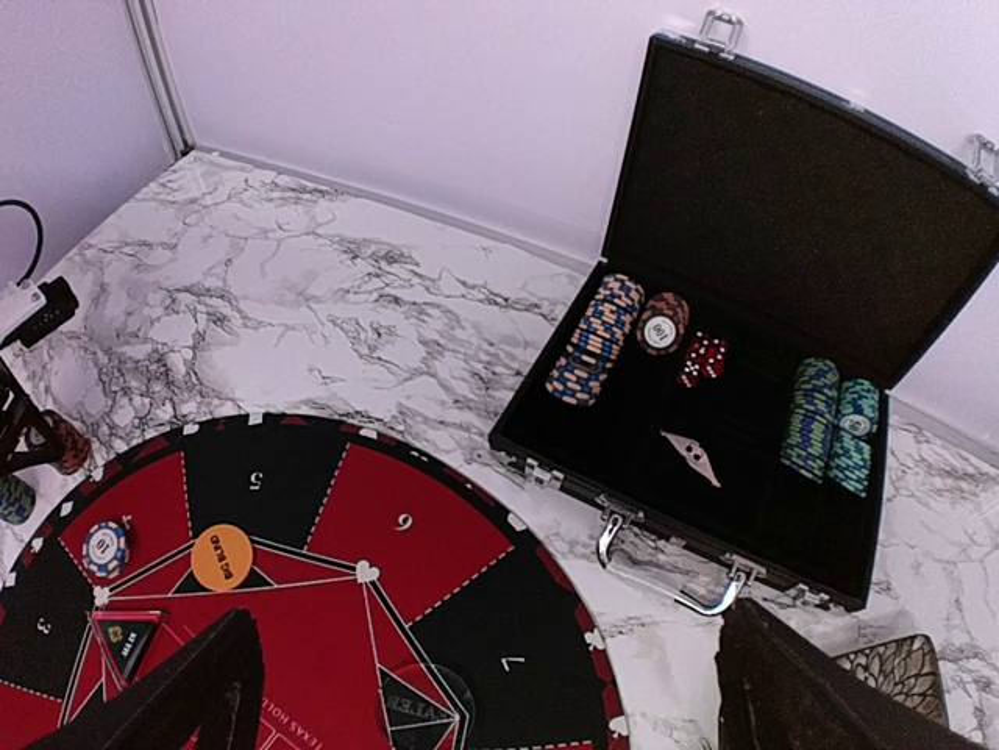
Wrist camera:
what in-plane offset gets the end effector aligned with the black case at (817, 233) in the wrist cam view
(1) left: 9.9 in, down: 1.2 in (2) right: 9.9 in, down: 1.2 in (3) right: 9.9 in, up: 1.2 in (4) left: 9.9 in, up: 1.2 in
(3)
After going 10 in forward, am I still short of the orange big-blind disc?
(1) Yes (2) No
(2)
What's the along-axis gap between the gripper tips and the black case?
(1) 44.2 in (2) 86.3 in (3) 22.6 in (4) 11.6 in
(4)
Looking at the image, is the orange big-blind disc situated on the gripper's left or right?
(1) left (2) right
(1)
